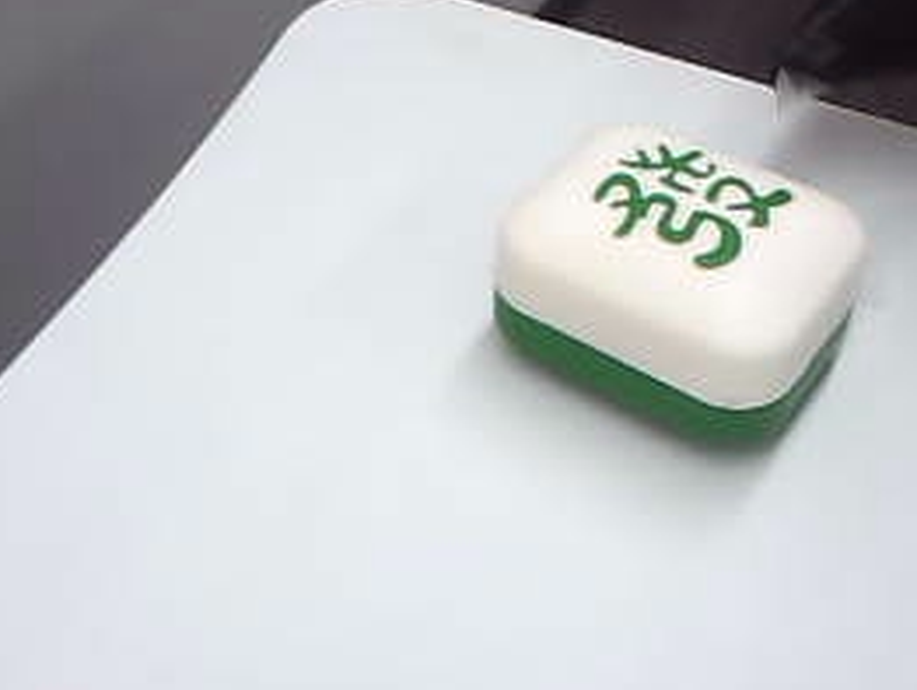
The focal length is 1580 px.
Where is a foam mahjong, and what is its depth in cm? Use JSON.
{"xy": [680, 278], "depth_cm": 47.1}
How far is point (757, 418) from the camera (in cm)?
48.2
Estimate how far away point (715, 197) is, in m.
0.497
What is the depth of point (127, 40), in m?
1.133
